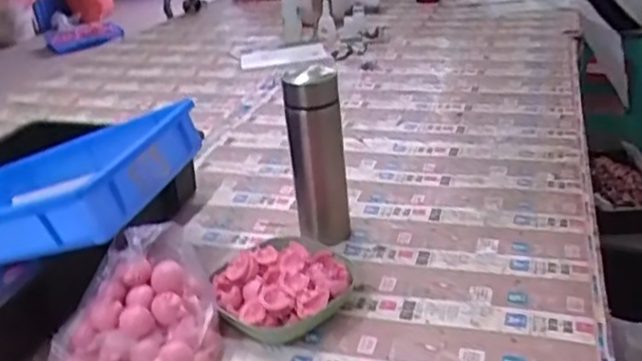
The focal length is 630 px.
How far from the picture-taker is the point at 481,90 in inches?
44.66

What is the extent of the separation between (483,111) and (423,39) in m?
0.325

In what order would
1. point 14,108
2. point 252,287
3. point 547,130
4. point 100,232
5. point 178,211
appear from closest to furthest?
1. point 100,232
2. point 252,287
3. point 178,211
4. point 547,130
5. point 14,108

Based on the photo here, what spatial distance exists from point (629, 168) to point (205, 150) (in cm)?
170.4

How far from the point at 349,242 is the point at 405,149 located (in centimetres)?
26.2

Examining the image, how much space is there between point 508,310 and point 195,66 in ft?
3.254

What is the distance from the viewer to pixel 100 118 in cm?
118.8

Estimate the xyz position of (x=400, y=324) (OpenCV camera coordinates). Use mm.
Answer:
(80, 145, 631)

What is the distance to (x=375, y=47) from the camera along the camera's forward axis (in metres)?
1.328

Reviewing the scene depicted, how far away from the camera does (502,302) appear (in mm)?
645

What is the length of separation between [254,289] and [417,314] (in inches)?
6.70

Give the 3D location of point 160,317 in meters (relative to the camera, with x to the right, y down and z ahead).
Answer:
(-0.146, 0.125, 0.571)

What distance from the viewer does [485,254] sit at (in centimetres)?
71.8

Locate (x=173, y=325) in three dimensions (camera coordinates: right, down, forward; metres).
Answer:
(-0.133, 0.131, 0.565)

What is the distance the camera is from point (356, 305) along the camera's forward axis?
65.9 cm

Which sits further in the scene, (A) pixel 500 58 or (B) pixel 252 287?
(A) pixel 500 58

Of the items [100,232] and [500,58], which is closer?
[100,232]

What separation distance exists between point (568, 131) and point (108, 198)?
73.7 cm

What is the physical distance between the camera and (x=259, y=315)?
0.610 meters

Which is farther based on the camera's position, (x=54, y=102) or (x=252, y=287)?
(x=54, y=102)

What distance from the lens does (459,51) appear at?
1286 mm

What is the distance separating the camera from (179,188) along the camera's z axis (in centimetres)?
85.2

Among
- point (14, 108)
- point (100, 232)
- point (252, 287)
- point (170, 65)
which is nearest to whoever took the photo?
point (100, 232)
